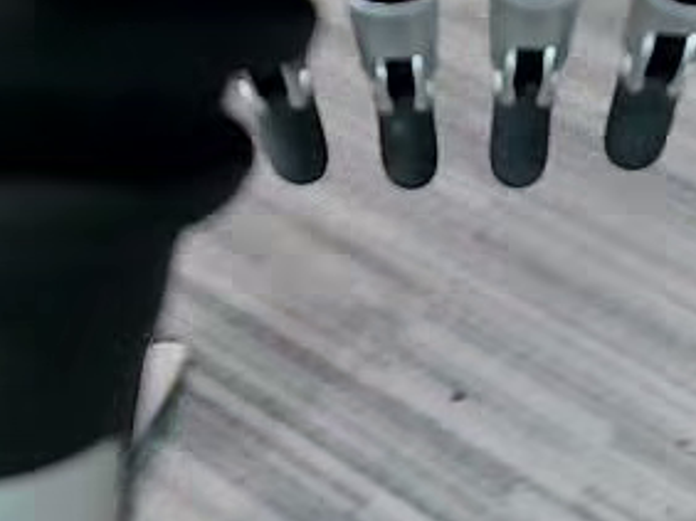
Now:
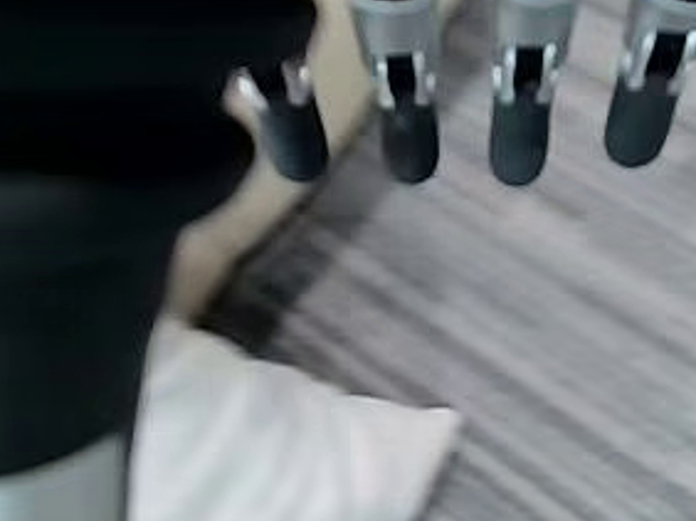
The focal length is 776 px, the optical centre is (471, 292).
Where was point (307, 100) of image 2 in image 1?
on the gripper
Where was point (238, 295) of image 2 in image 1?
out of view
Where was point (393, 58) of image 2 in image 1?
on the gripper
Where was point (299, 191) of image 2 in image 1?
hidden
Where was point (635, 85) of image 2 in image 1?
on the gripper
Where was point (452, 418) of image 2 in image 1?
[179, 351]
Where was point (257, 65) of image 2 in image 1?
on the gripper
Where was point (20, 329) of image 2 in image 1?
on the gripper
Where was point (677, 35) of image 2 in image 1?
on the gripper
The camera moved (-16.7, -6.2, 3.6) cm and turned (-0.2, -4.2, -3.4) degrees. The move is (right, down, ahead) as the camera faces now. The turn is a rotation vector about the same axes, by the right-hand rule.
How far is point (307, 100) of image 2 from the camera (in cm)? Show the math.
In image 1: it moves with the camera, so can't triangulate
Depth by eye ≈ 15.9 cm
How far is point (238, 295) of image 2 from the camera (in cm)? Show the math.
In image 1: out of view, so can't triangulate
Depth by eye ≈ 65.4 cm
